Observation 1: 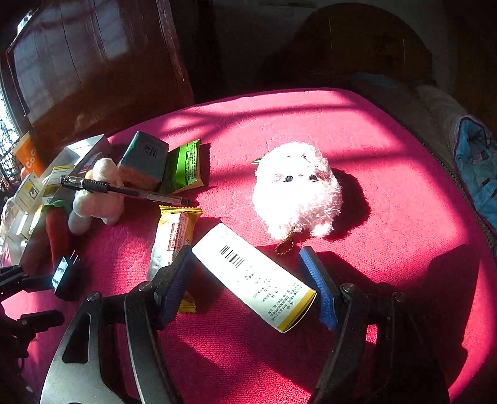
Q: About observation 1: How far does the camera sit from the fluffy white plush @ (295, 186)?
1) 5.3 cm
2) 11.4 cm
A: 2) 11.4 cm
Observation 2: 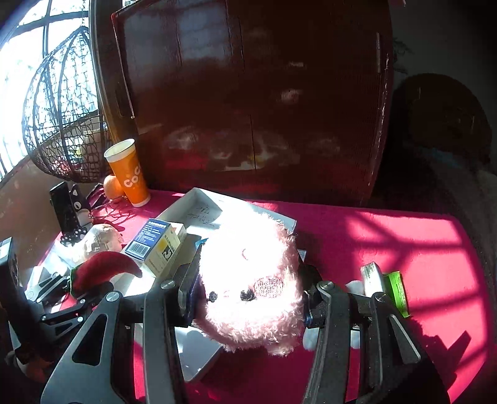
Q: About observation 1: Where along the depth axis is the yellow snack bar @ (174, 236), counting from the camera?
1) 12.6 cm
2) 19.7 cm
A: 1) 12.6 cm
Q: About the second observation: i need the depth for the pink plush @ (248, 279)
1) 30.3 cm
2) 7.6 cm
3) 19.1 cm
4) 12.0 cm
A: 2) 7.6 cm
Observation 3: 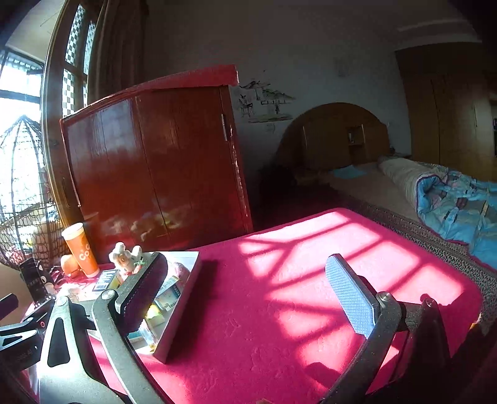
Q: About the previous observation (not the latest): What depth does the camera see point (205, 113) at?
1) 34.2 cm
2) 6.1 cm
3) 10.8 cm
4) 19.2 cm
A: 1) 34.2 cm
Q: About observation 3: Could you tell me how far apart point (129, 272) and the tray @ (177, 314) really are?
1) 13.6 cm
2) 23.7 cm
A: 2) 23.7 cm
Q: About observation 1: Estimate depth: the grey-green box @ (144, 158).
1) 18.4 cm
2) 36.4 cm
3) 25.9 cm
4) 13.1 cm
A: 1) 18.4 cm
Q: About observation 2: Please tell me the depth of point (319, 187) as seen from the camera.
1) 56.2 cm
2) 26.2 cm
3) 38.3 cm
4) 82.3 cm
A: 3) 38.3 cm
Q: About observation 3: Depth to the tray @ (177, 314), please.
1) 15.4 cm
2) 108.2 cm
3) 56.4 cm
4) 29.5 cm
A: 4) 29.5 cm
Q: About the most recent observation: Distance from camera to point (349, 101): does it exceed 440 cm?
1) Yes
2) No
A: 2) No
